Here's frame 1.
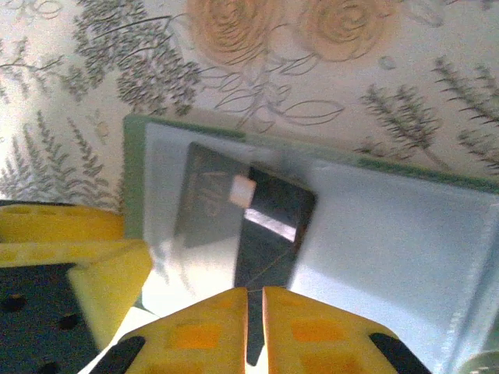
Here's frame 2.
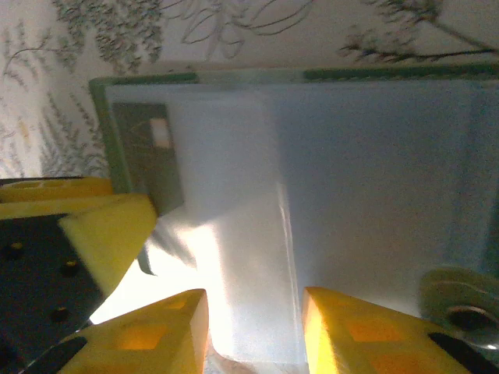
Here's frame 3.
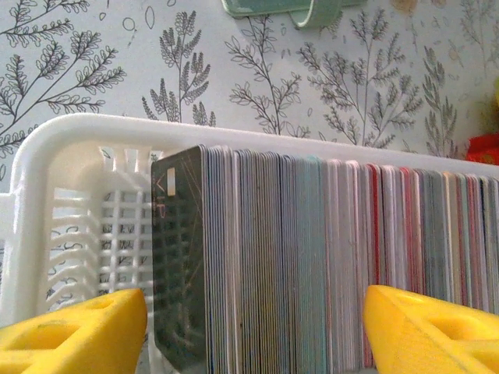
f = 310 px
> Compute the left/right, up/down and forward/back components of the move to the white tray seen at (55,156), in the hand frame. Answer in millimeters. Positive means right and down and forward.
(-66, -39, 26)
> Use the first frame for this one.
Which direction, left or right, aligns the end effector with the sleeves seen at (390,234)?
right
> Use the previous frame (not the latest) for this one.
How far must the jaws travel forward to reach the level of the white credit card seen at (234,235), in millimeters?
26
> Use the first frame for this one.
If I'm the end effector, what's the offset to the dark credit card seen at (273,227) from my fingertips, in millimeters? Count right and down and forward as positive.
(7, -13, 22)
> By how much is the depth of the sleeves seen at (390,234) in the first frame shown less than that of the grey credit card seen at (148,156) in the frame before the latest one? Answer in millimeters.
33
